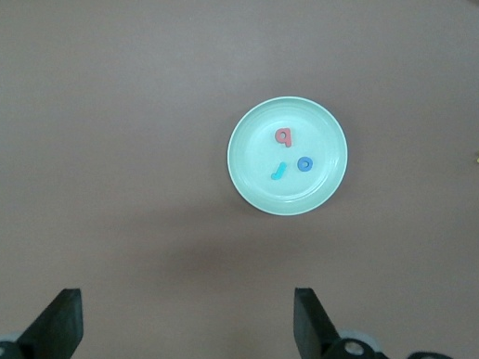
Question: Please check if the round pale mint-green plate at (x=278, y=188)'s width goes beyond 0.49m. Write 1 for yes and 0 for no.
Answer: 0

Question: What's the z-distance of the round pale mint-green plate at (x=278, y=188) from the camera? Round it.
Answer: approximately 62cm

